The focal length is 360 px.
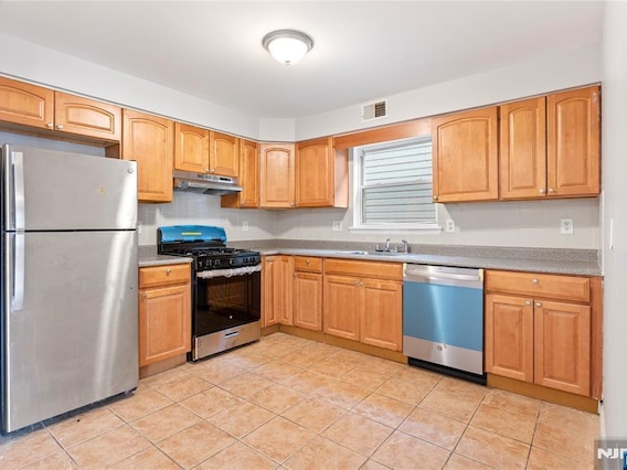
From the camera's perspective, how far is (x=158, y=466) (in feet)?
5.92

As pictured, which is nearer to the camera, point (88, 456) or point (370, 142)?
point (88, 456)

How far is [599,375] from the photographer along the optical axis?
88.6 inches

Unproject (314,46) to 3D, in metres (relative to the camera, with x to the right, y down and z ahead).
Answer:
(0.00, -1.30, 2.52)

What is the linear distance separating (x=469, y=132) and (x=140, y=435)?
317cm

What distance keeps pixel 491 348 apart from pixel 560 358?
0.41m

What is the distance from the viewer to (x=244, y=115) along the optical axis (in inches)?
157

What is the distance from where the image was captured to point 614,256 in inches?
50.3

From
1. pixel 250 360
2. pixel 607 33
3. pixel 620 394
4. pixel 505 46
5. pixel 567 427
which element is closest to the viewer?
pixel 620 394

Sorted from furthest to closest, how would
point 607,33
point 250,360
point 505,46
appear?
point 250,360 → point 505,46 → point 607,33

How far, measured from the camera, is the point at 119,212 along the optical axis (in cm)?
247

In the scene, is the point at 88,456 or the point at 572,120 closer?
the point at 88,456

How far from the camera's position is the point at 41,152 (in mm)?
2127

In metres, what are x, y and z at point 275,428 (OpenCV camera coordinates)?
(-0.22, 1.14, 2.14)

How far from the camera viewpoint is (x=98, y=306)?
237 centimetres

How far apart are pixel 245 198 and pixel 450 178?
2110 mm

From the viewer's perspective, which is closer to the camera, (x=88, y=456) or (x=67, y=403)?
(x=88, y=456)

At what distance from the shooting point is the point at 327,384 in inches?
108

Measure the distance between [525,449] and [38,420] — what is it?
2726 millimetres

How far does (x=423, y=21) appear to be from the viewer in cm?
223

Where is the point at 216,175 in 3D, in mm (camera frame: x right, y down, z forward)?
(-967, -591, 3636)

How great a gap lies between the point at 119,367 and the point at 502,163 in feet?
10.5

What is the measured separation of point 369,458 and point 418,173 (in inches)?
105
